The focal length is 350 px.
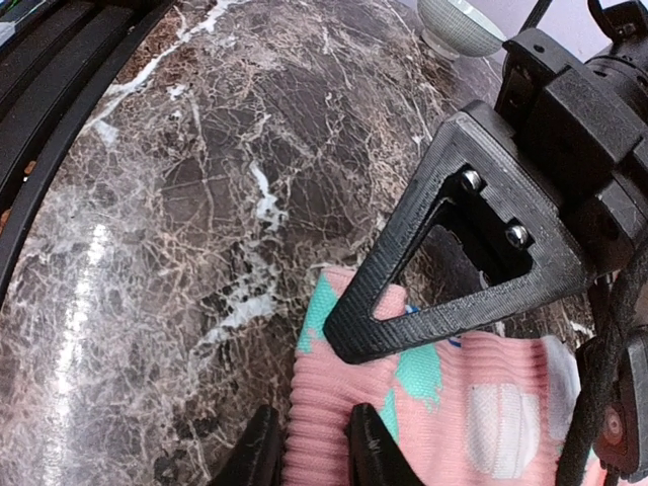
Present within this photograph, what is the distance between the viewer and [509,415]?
0.119 m

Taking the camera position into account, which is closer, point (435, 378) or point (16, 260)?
point (16, 260)

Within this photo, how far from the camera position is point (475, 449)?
0.364 feet

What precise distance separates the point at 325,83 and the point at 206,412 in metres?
0.183

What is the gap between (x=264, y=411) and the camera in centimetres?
8.3

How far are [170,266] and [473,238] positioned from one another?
0.106 m

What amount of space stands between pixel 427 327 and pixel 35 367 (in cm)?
11.6

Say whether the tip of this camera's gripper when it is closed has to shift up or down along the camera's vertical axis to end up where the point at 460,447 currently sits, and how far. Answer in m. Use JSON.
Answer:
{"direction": "down", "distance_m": 0.026}

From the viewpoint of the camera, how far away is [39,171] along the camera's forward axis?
10.0cm

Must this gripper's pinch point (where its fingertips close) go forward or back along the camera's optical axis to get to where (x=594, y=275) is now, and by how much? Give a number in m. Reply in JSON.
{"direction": "back", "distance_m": 0.020}

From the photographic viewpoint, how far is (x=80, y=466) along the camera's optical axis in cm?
6.8

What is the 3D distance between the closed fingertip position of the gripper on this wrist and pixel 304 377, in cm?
1.4

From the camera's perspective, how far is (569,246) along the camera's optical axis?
0.076 metres

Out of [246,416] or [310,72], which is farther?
[310,72]

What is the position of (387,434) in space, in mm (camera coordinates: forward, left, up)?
(73, -17, -46)

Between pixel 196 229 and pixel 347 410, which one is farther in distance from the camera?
pixel 196 229

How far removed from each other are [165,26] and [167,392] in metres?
0.194

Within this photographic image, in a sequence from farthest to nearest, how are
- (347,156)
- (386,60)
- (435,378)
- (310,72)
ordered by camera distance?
1. (386,60)
2. (310,72)
3. (347,156)
4. (435,378)

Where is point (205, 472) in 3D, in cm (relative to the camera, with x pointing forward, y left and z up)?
(8.2, 3.2, -6.6)

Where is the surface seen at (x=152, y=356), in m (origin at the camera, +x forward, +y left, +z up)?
(0.092, 0.048, -0.034)

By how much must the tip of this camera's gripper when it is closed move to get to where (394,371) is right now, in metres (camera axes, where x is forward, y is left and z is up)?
(0.014, -0.026, 0.010)

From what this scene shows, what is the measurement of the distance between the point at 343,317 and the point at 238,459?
52mm

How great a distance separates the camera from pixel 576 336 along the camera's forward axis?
18.7 centimetres

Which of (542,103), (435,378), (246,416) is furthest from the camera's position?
(435,378)

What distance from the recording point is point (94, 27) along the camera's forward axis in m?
0.144

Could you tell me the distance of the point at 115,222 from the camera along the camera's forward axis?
0.348ft

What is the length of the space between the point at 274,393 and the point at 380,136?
147mm
